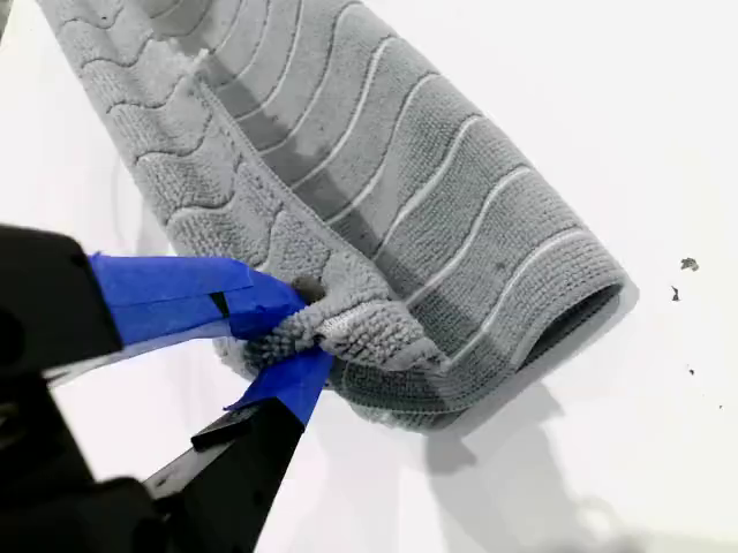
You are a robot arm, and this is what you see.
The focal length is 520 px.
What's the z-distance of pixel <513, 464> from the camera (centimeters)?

15.3 centimeters

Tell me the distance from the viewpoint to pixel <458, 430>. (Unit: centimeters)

16.3 centimeters

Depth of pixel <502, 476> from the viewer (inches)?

6.1 inches

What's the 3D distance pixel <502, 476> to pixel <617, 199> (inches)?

3.4 inches

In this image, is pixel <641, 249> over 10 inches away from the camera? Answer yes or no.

No

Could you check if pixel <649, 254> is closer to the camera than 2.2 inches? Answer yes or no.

No

